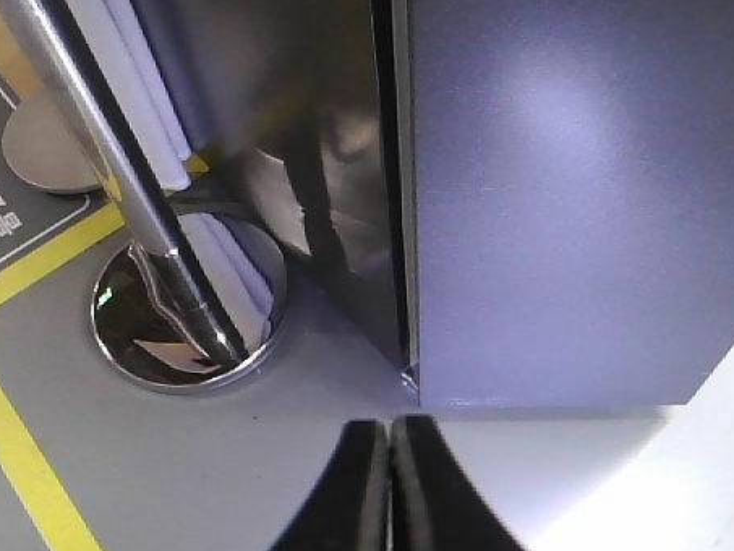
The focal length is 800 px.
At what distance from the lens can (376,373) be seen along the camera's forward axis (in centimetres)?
117.1

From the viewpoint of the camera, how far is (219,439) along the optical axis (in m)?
1.151

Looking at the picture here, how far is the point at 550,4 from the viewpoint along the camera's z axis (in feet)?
1.568

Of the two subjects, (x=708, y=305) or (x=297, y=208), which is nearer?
(x=708, y=305)

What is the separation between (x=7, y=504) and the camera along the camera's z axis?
1.134 metres

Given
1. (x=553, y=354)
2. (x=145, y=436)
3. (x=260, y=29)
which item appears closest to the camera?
(x=260, y=29)

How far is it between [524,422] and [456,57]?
712 mm

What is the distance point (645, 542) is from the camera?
3.387ft

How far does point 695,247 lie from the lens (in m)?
0.673

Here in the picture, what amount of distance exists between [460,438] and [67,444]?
0.562 m

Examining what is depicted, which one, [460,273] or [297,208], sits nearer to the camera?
[460,273]

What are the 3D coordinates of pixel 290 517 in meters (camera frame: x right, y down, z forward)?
(-0.102, 0.328, 1.092)

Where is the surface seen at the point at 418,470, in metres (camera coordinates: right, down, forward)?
(0.006, 0.024, 0.099)

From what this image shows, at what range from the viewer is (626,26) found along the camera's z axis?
50.0 cm

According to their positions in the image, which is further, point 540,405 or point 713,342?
point 540,405

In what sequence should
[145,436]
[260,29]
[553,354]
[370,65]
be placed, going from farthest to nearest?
[145,436]
[553,354]
[260,29]
[370,65]

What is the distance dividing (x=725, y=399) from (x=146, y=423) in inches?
32.10

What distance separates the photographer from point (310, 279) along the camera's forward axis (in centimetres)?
124.8

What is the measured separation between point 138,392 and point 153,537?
20.9cm

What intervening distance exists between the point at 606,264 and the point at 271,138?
16.77 inches

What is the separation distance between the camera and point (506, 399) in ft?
3.598

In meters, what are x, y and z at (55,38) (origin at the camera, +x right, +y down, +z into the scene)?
(-0.294, -0.225, 0.767)

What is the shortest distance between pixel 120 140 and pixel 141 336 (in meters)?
0.389
